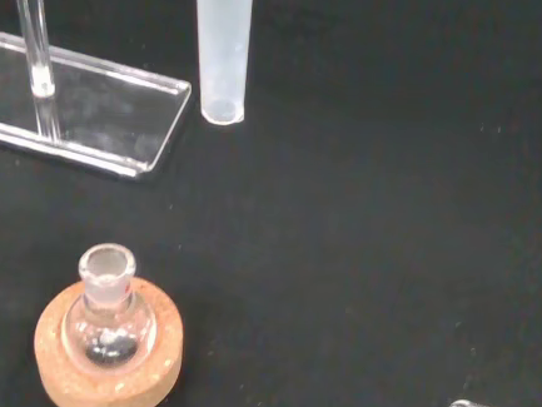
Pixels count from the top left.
Hey, which is nearer the camera, the flask seen at (109, 318) or the surface at (157, 5)? The flask seen at (109, 318)
Is it the surface at (48, 248) or the surface at (20, 104) that's farther from the camera? The surface at (20, 104)
Out of the surface at (492, 357) and the surface at (281, 80), which one is the farther away? The surface at (281, 80)
Depth of the surface at (351, 236) from the viewer? Around 51.3 centimetres
is the surface at (473, 48) further away than 40 centimetres from cam
(yes/no) Yes
